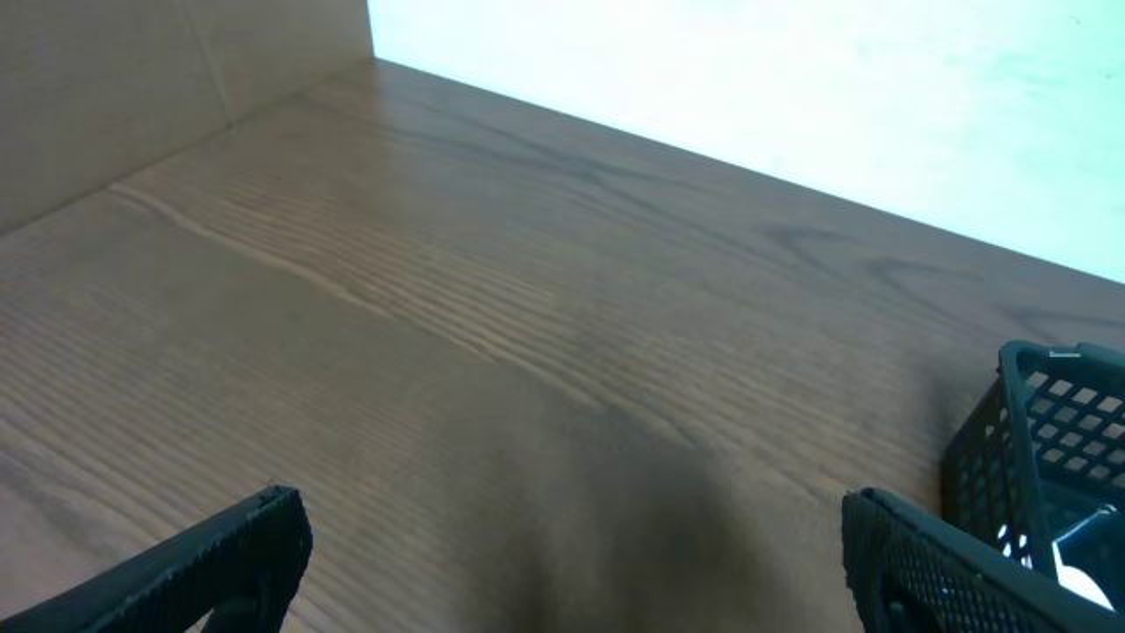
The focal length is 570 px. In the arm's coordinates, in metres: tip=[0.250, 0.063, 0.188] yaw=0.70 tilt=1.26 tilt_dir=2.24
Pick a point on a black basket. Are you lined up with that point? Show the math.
Black basket: pixel (1032, 465)
Where the gripper would land if lowered straight down: below the picture
Offset right in the picture ≈ 0.229 m
Offset up in the picture ≈ 0.096 m
Picture right, in the arm's axes = (cos(yaw), sin(yaw)) = (cos(0.70), sin(0.70)) = (0.765, 0.644)
Picture up, in the arm's axes = (-sin(yaw), cos(yaw)) = (-0.644, 0.765)
Move = offset right * picture right + offset up * picture up = 0.229 * (0.765, 0.644) + 0.096 * (-0.644, 0.765) = (0.113, 0.221) m
Goal = tip + move = (0.250, 0.063) + (0.113, 0.221) = (0.363, 0.284) m
Length of the move = sqrt(0.113^2 + 0.221^2) = 0.248 m
Lined up (within 0.02 m)? 0.248 >= 0.02, so no
